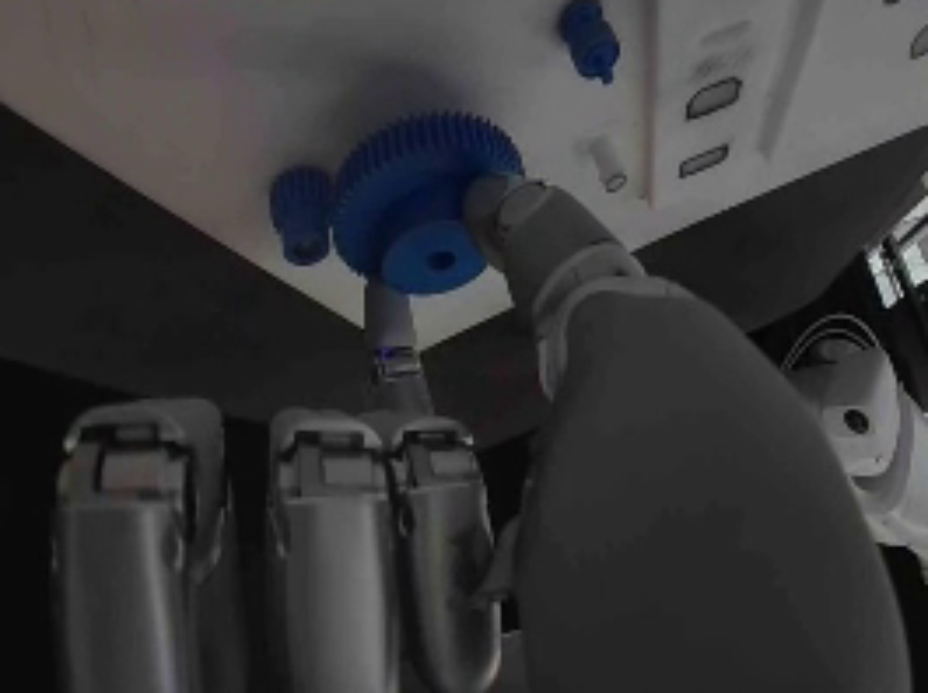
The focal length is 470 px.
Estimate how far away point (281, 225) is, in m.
0.138
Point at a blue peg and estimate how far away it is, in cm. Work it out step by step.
Position in the image: (586, 36)
Edges: (571, 2), (608, 82)
Apparent size = sqrt((608 - 571)^2 + (82 - 2)^2) = 88 px
Real size ≈ 2.2 cm
Depth = focal length * real size / apparent size = 470 * 2.2 / 88 = 11.8 cm
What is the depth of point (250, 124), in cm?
11.7
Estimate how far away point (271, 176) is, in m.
0.136
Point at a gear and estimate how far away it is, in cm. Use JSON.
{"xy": [418, 190], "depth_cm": 13.6}
